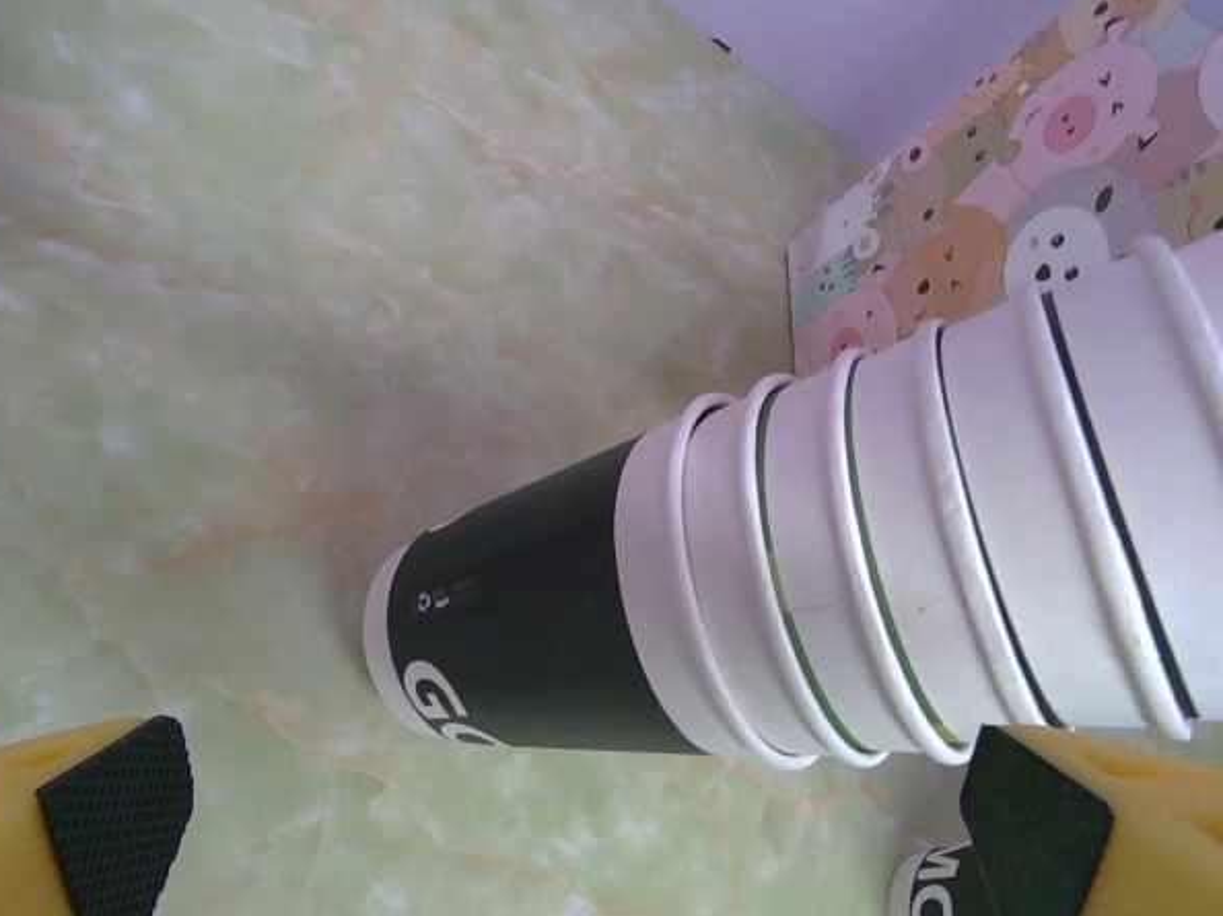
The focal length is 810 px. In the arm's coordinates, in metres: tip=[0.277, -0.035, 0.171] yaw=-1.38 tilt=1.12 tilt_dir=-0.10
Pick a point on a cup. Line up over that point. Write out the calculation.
Cup: at (1137, 326)
Spot straight below the gripper: (264, 826)
Error right in the image ≈ 0.071 m
Error up in the image ≈ 0.058 m
Image right, in the arm's axes = (cos(yaw), sin(yaw)) = (cos(-1.38), sin(-1.38)) = (0.190, -0.982)
Image up, in the arm's axes = (-sin(yaw), cos(yaw)) = (0.982, 0.190)
Move = error right * image right + error up * image up = 0.071 * (0.190, -0.982) + 0.058 * (0.982, 0.190) = (0.070, -0.059) m
Target = tip + move = (0.277, -0.035) + (0.070, -0.059) = (0.347, -0.094) m
Distance to move = sqrt(0.070^2 + (-0.059)^2) = 0.092 m
Lined up before moving (within 0.02 m)? 0.092 >= 0.02, so no
